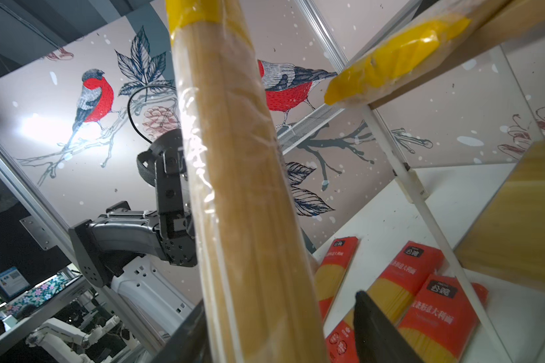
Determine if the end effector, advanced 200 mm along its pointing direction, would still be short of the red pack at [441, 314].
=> nope
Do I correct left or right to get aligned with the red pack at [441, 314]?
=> right
